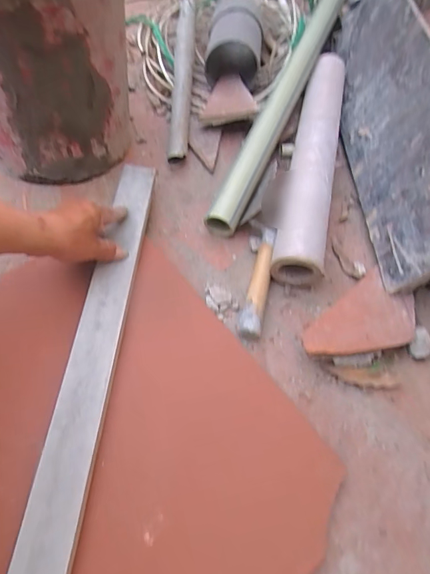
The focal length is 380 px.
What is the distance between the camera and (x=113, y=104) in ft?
1.878

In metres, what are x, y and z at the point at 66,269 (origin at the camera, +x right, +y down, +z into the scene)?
(-0.193, -0.023, 0.497)

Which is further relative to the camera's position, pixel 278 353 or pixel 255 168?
pixel 255 168

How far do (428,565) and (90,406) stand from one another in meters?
0.398

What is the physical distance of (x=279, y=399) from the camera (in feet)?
1.594

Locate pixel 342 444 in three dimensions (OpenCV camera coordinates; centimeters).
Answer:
(15.4, 19.0, 46.2)

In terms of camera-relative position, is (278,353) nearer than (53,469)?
No

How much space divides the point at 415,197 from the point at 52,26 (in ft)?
1.690

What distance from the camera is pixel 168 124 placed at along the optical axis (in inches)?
29.62

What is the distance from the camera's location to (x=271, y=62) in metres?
0.845

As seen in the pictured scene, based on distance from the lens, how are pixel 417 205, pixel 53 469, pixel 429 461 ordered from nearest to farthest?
pixel 53 469
pixel 429 461
pixel 417 205

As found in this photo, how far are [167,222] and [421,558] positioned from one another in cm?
53.6

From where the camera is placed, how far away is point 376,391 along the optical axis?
50.0cm

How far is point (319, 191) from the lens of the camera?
1.903ft

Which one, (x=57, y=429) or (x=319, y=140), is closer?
(x=57, y=429)

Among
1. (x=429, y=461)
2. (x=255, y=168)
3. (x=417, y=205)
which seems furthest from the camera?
(x=255, y=168)

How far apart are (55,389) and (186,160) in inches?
17.87

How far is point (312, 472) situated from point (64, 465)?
0.268 meters

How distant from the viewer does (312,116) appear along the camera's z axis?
68.5cm

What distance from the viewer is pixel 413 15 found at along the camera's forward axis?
671 millimetres

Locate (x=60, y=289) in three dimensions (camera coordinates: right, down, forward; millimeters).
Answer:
(-196, 3, 484)

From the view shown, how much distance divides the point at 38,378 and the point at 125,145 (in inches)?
17.43

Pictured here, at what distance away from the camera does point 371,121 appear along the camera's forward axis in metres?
0.680
